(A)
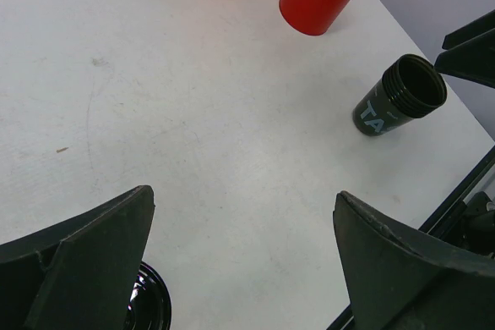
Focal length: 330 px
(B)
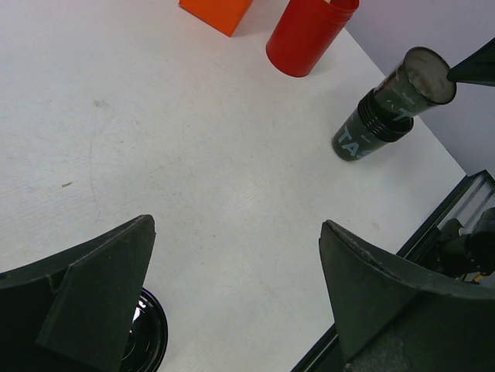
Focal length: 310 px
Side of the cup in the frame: right.
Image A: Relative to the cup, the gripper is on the left.
